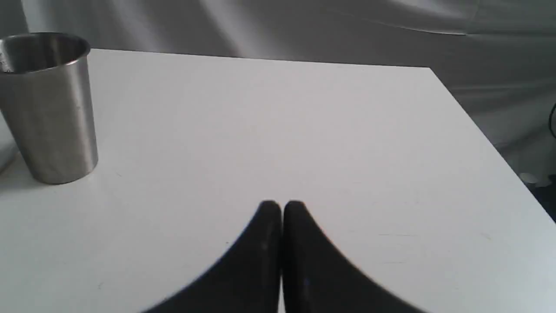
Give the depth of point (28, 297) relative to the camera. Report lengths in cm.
26.9 centimetres
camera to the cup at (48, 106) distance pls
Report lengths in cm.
31.2 centimetres
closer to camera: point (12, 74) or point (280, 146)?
Point (12, 74)
